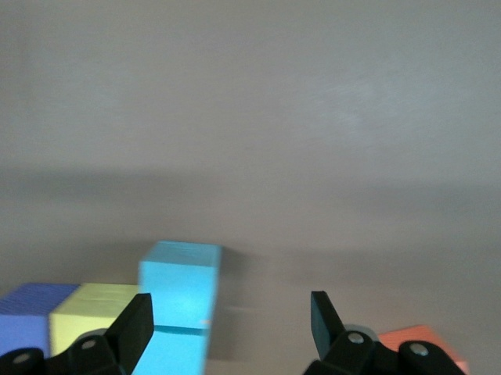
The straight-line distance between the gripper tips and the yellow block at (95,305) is 7.3 in.
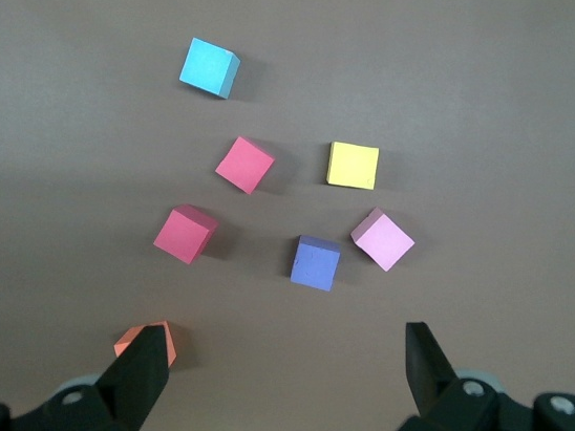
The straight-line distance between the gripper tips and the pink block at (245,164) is 16.3 in.
